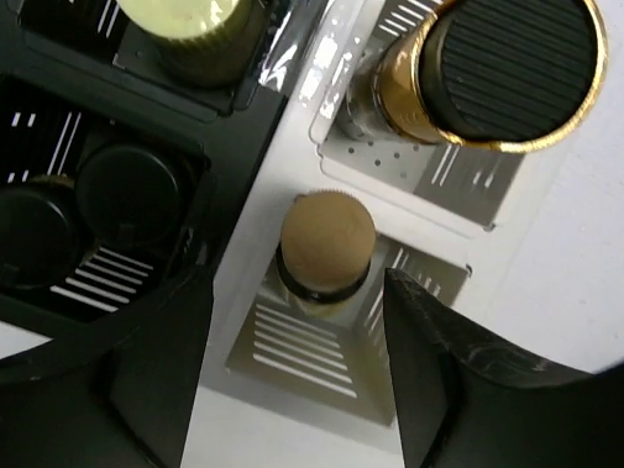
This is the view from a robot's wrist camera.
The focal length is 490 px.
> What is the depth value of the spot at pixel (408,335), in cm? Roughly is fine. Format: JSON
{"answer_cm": 11}
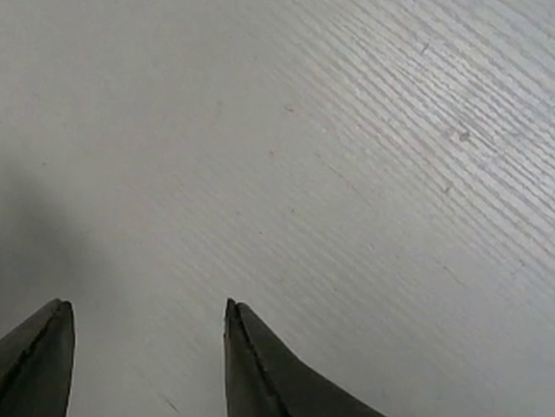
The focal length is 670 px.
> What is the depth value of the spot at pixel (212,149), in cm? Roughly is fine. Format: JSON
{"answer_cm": 32}
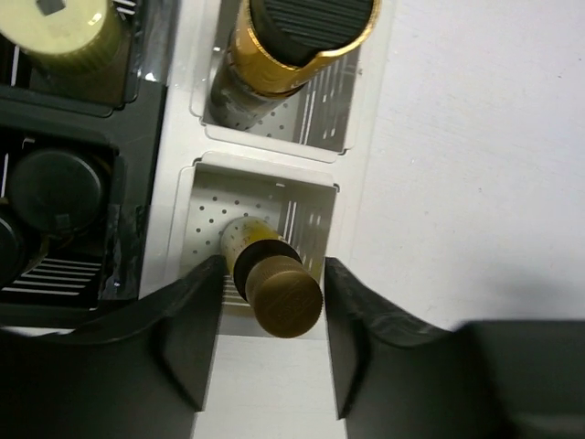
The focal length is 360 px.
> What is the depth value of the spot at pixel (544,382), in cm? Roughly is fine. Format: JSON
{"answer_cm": 3}
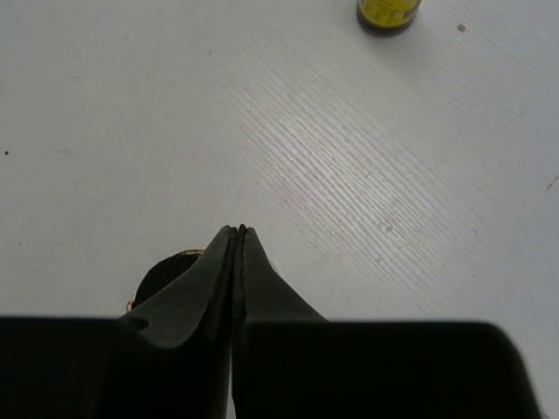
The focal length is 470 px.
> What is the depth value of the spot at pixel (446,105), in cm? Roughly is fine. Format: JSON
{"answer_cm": 34}
